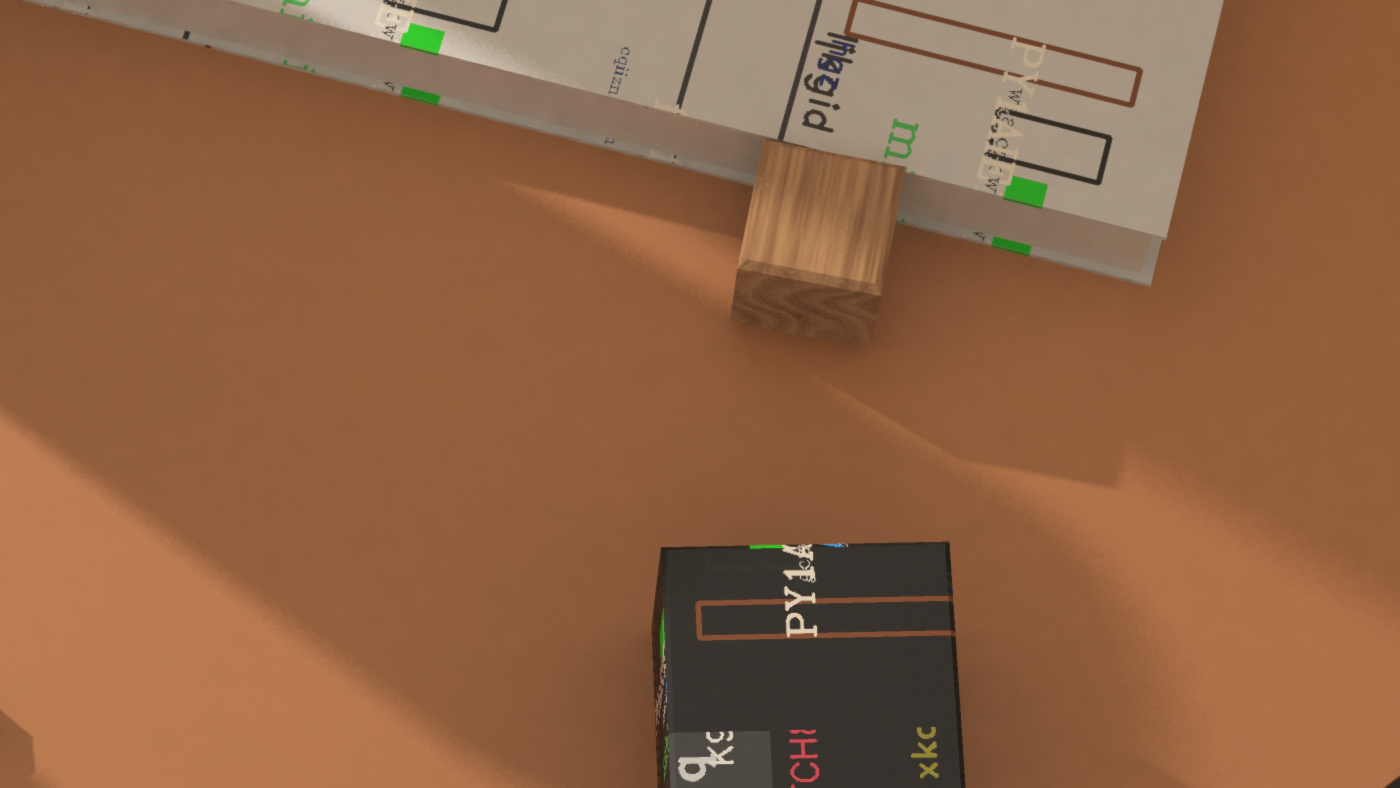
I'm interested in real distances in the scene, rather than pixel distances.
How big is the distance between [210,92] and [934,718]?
0.166 metres

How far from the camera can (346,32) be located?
758mm

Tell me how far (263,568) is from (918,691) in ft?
0.357

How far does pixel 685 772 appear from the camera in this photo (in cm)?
69.3

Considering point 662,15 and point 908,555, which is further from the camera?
point 662,15

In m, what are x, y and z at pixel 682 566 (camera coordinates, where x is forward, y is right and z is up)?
(0.706, -0.003, -0.025)

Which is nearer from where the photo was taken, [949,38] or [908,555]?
[908,555]

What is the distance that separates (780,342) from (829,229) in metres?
0.025

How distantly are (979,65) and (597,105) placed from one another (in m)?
0.061

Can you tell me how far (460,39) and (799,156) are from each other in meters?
0.058

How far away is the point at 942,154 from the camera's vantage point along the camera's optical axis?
0.754m

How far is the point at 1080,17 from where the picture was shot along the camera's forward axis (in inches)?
30.10

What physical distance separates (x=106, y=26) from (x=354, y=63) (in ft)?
0.136

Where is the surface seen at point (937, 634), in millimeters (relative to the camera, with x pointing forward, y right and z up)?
(704, 35, -35)

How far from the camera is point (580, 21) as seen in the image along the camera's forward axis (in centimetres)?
76.0

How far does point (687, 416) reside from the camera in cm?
75.4

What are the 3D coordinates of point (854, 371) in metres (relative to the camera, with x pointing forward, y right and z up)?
(0.759, 0.025, 0.004)

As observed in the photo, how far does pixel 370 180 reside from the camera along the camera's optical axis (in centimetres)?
76.8

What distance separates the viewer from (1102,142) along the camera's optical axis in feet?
2.480

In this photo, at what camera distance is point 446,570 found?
742 millimetres
